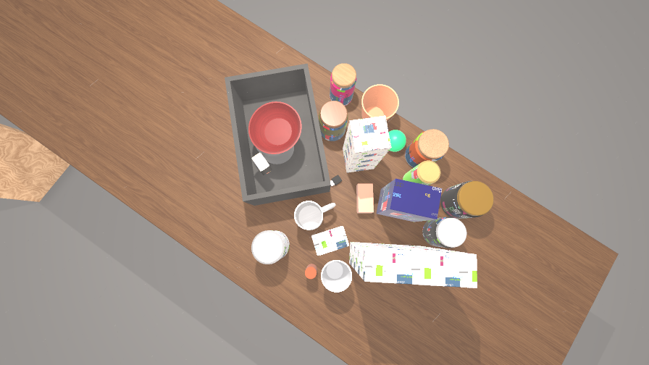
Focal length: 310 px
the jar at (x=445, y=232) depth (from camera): 27.5 inches
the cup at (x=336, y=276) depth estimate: 30.8 inches
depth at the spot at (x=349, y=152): 27.6 inches
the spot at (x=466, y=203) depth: 27.7 inches
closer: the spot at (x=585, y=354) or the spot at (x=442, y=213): the spot at (x=442, y=213)
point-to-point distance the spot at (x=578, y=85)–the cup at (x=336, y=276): 69.2 inches
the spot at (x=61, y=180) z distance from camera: 61.4 inches
